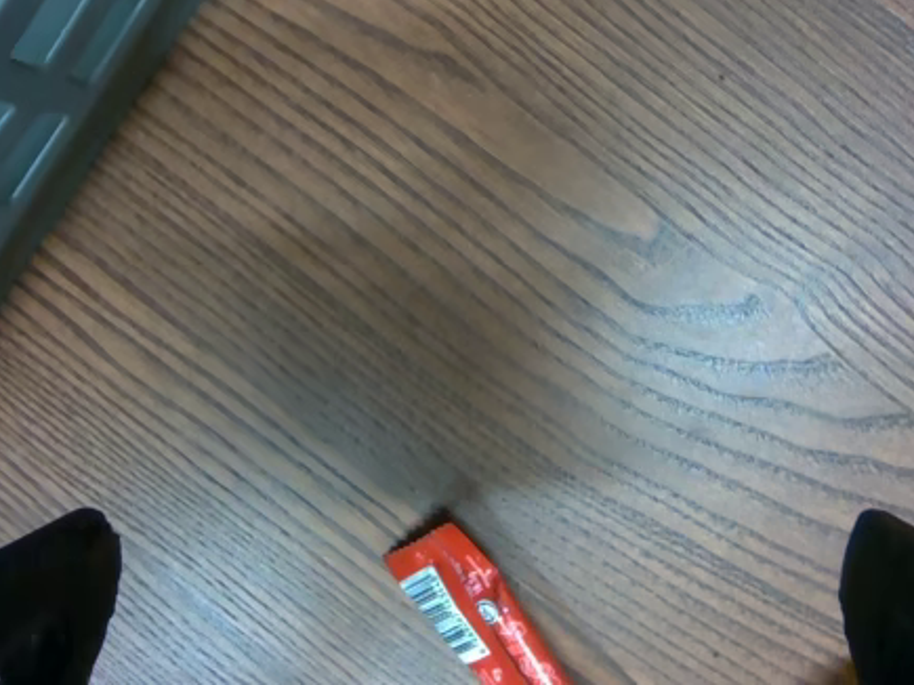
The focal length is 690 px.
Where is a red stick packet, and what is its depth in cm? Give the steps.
Location: (448, 576)
Endpoints: (449, 641), (510, 594)
Size in pixels = √((510 - 449)² + (641 - 594)²) = 77 px
Physical size ≈ 2.5 cm
Depth = focal length · physical size / size in pixels = 690 · 2.5 / 77 = 22.4 cm
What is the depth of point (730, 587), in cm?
22.6
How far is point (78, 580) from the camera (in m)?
0.090
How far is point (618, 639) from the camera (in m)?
0.229
